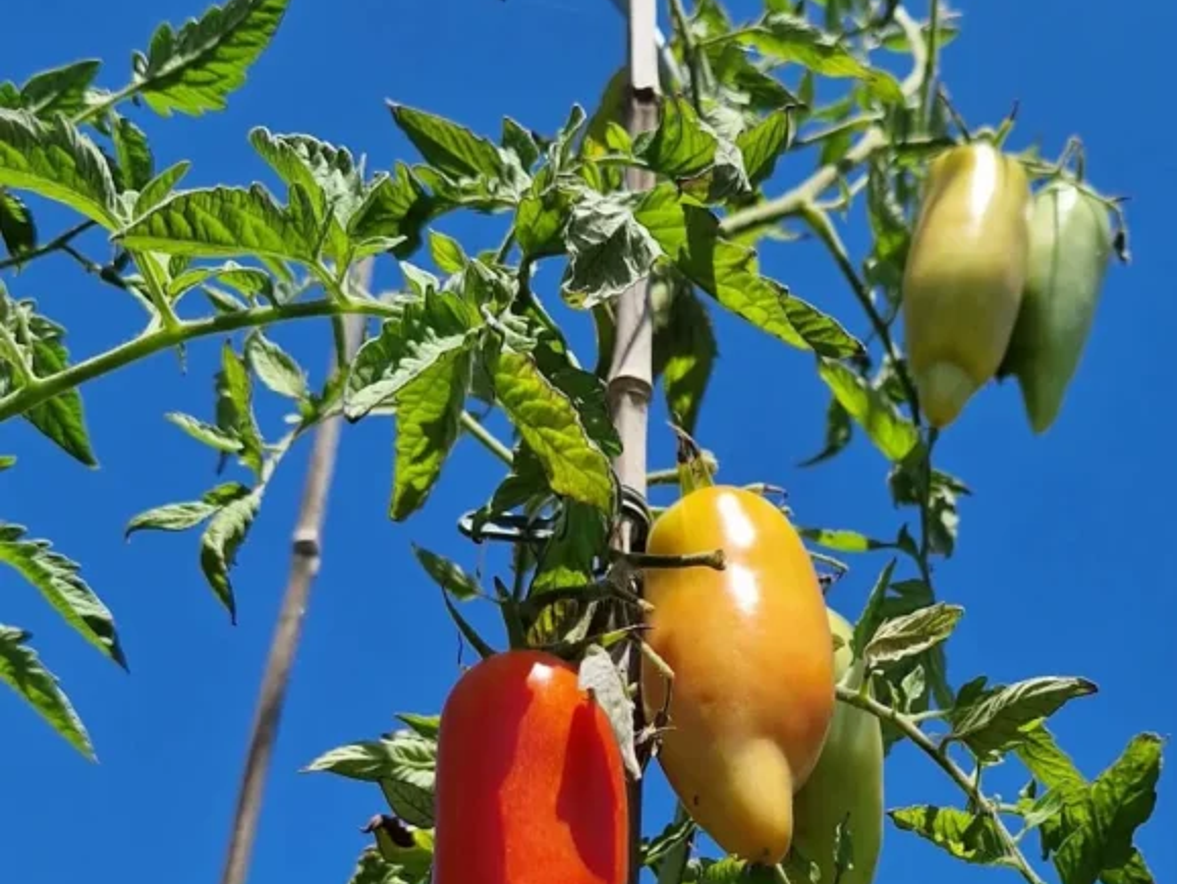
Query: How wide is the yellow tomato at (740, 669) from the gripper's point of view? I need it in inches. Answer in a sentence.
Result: It measures about 2 inches.
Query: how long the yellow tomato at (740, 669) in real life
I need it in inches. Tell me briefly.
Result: Looks like 4 inches.
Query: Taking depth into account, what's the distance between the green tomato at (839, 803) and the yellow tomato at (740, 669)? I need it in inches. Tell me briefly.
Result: Somewhere around 4 inches.
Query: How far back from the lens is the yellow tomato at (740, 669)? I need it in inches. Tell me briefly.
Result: Maybe 28 inches.
